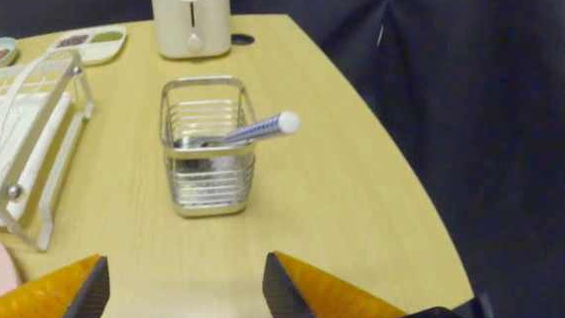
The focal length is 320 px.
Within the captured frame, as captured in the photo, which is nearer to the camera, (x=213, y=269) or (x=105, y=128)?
(x=213, y=269)

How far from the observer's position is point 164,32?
436 mm

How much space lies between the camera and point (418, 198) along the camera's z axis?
31.7 centimetres

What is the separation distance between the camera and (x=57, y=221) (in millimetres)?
241

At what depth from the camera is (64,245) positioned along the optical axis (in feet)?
0.73

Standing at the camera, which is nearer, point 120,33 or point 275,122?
point 275,122

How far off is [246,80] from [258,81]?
0.70 inches

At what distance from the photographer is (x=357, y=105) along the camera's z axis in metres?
0.43

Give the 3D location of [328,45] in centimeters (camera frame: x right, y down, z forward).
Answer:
(15.1, -37.1, 88.2)

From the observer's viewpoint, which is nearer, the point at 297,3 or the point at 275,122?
the point at 275,122

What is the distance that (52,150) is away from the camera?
29.8 cm

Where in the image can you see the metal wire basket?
(208, 171)

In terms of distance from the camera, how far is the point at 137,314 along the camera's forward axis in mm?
196

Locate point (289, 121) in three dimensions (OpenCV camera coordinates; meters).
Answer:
(0.005, -0.027, 0.202)

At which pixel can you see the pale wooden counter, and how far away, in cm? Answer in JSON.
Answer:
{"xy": [340, 190], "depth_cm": 31.8}

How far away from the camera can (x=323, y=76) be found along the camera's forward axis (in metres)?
0.49

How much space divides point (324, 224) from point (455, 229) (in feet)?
2.06

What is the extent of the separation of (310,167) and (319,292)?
231 mm

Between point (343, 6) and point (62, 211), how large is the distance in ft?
2.85
